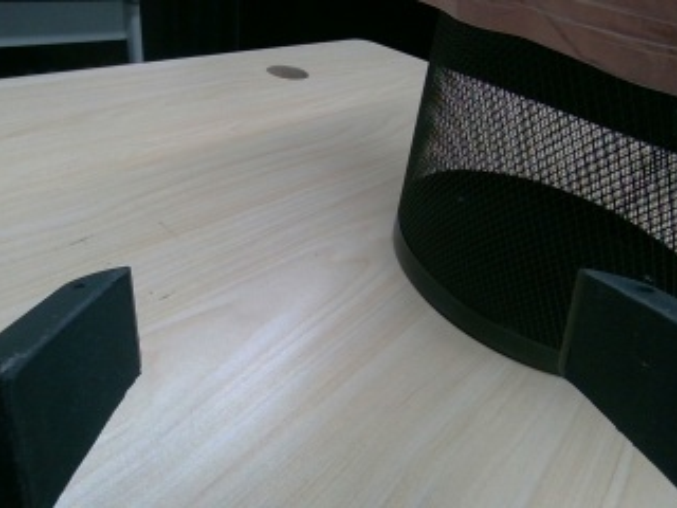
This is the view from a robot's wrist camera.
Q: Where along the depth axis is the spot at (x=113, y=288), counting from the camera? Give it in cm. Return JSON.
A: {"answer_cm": 7.9}
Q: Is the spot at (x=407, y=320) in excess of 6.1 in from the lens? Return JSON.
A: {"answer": true}
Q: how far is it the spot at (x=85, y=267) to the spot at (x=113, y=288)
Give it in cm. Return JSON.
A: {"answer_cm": 18.1}
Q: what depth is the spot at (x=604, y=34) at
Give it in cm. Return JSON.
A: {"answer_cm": 14.8}
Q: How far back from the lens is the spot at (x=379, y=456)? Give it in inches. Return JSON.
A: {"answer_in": 7.2}
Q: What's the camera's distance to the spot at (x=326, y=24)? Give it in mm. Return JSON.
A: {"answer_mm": 1479}
